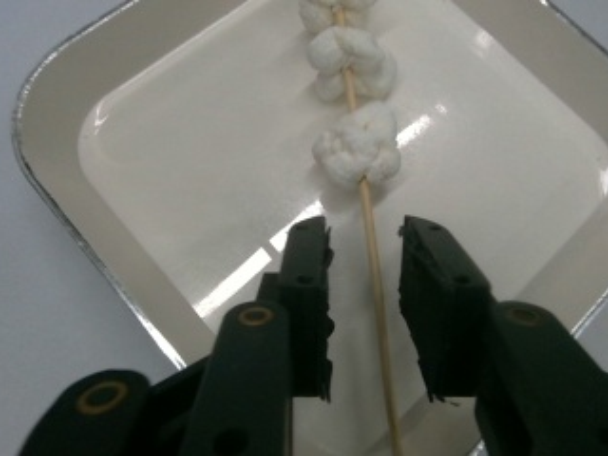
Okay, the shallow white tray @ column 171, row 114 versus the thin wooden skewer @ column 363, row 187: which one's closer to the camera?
the thin wooden skewer
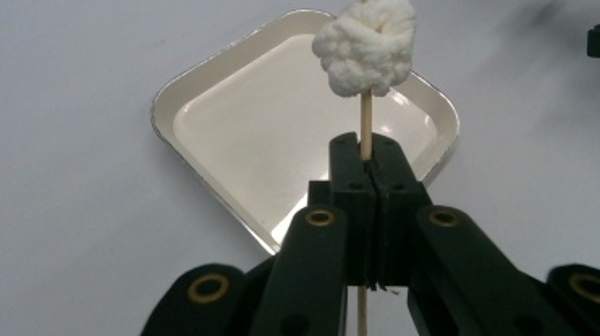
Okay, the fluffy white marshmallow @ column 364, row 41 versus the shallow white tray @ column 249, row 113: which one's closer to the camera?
the fluffy white marshmallow
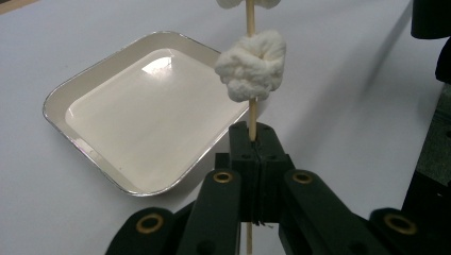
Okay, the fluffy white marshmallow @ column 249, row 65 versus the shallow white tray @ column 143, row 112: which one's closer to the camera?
the fluffy white marshmallow
